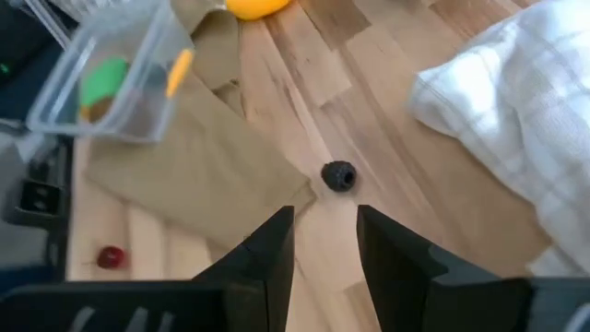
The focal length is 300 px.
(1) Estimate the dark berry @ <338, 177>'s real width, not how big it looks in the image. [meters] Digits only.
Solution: 0.025
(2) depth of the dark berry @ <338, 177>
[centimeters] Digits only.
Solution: 21.0
